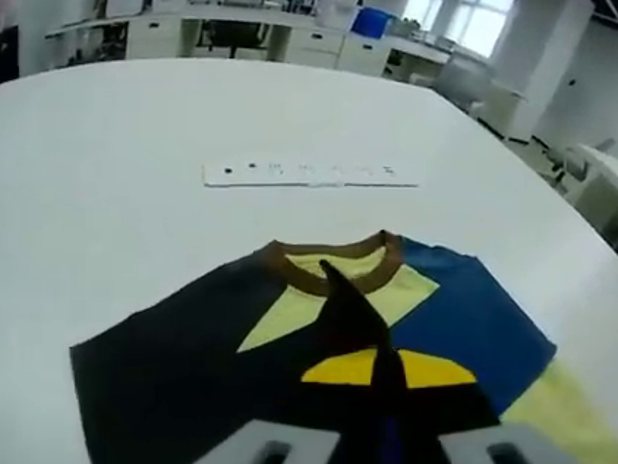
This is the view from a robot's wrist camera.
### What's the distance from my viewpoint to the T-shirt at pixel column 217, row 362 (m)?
About 0.201 meters.

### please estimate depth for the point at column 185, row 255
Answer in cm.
About 27.1 centimeters.

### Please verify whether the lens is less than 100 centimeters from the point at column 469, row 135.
Yes.

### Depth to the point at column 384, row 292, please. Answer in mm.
About 269 millimeters.

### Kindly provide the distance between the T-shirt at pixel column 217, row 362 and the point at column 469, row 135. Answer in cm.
About 75.2 centimeters.

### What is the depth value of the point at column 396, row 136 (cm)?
About 55.4 centimeters.

